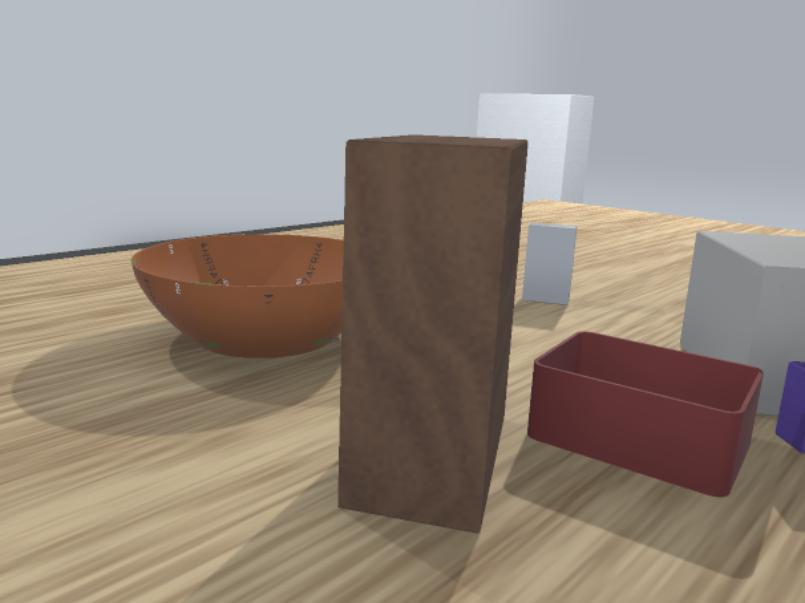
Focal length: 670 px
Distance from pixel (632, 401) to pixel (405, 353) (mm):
107
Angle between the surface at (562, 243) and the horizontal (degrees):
90
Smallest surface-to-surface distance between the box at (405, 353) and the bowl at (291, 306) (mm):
53
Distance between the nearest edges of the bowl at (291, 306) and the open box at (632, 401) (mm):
111
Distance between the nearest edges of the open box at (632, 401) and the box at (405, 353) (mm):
11
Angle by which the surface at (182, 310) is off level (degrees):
61
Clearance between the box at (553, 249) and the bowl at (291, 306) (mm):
134
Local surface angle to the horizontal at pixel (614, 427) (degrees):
90
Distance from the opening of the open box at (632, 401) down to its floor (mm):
33
